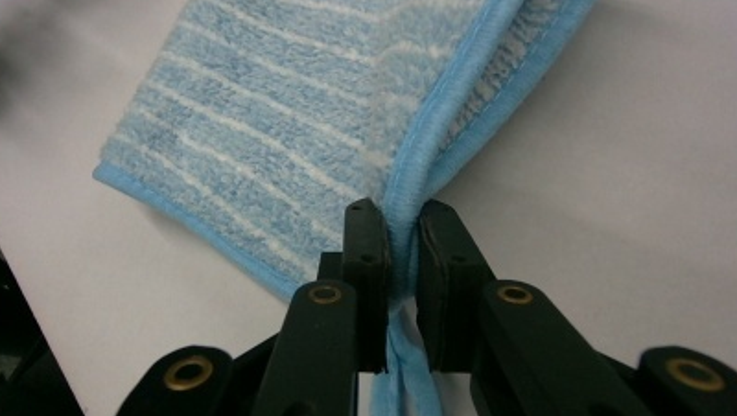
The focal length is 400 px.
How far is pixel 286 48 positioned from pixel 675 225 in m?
0.133

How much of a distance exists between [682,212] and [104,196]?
0.752 ft

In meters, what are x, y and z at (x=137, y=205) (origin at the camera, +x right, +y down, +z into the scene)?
(-0.106, -0.001, 0.181)

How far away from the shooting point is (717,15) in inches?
4.91

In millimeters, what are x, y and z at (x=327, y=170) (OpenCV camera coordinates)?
(-11, -10, 110)

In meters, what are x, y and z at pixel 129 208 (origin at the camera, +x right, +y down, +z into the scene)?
(-0.110, 0.000, 0.182)

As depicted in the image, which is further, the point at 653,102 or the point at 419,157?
the point at 653,102

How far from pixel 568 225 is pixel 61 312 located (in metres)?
0.207

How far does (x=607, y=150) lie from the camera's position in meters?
0.122

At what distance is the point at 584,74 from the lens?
0.132 meters

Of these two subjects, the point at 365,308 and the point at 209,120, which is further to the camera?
the point at 209,120

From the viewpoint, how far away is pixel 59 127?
0.732ft

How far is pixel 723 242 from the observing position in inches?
4.13

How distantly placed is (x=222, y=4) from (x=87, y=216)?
0.392 ft

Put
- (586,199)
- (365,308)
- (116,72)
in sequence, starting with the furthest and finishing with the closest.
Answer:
1. (116,72)
2. (586,199)
3. (365,308)

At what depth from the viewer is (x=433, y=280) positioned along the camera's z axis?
0.233 ft

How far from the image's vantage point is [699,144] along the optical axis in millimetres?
114

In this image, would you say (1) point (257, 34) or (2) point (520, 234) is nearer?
(2) point (520, 234)

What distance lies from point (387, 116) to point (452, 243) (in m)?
0.039

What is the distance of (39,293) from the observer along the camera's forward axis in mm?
184

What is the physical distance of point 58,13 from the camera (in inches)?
10.63

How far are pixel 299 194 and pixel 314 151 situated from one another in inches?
0.55

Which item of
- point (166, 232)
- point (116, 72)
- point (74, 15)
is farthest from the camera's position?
point (74, 15)
